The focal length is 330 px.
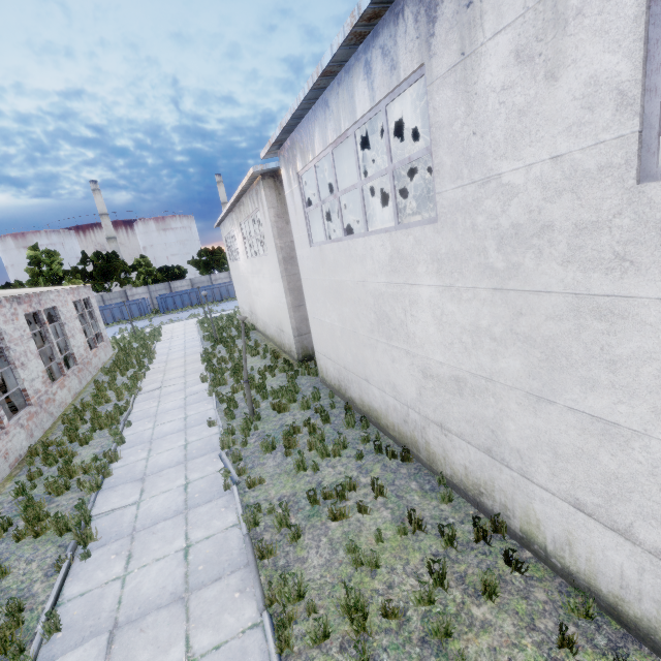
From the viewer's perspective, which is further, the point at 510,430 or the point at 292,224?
the point at 292,224

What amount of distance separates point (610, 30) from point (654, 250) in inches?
71.7

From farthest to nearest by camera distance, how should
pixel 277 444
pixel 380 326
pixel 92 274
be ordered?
pixel 92 274, pixel 277 444, pixel 380 326

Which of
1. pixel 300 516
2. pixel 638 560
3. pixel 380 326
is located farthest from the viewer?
pixel 380 326

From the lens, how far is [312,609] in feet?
15.0

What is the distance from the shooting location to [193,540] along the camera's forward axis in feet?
20.2

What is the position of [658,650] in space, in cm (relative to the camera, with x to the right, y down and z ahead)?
(353, 344, 356)

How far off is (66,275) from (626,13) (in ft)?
196

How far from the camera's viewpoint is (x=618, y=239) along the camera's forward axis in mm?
2986

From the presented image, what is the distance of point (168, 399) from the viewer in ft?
43.9

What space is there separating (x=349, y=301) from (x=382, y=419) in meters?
3.12

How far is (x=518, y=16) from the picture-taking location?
327cm

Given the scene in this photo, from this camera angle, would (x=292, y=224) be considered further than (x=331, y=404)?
Yes

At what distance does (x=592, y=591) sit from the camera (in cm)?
411

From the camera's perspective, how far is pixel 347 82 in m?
6.16

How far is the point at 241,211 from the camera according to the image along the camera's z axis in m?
18.0

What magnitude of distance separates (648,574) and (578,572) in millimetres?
944

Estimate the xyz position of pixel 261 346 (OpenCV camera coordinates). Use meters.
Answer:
(-3.93, 0.92, 18.92)

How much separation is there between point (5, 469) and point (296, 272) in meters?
11.3

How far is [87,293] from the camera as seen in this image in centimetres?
2172

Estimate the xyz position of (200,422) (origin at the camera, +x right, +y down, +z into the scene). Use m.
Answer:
(-4.25, 3.03, 10.84)

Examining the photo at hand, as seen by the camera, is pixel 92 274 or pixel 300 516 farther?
pixel 92 274

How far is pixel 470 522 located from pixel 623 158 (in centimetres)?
545
